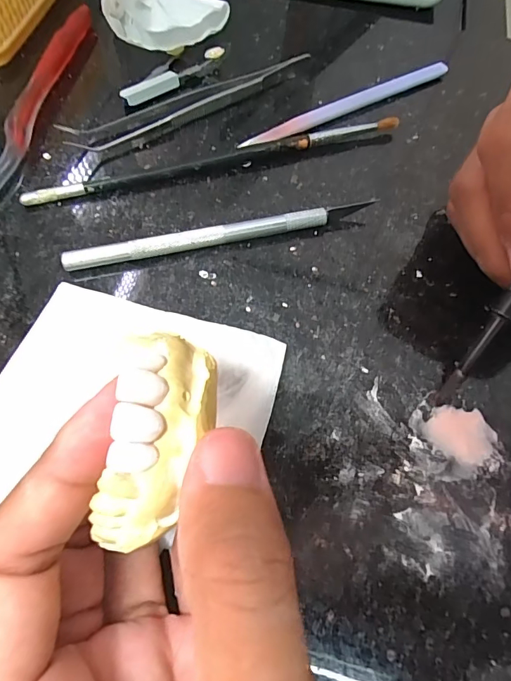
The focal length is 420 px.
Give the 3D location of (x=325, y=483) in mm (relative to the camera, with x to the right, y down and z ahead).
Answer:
(24, 49, 146)

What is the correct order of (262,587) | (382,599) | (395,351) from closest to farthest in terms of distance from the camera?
(262,587)
(382,599)
(395,351)

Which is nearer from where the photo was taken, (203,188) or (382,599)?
(382,599)

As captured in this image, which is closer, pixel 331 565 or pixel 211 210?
pixel 331 565

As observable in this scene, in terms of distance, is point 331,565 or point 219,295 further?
point 219,295

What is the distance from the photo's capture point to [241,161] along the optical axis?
205 mm

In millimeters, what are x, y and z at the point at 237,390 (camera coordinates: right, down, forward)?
(-7, 18, 156)

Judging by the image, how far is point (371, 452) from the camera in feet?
0.493

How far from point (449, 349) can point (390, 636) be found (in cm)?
10.0

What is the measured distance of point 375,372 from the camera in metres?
0.163

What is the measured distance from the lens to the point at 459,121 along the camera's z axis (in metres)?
0.227

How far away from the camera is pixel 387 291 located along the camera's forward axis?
0.587ft

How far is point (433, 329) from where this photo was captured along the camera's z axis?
17.1 cm

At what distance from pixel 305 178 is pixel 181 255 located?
7.5 cm

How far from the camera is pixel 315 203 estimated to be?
198mm

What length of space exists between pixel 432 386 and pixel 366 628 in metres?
0.083

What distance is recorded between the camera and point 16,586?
3.25 inches

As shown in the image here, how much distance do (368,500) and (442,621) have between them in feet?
0.126

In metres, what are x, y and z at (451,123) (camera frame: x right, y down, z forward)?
(0.108, -0.119, 0.226)

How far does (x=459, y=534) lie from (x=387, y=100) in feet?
0.720

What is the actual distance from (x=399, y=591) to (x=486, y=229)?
0.125 metres

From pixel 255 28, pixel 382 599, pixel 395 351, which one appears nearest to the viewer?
pixel 382 599

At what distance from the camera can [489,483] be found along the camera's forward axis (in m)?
0.147
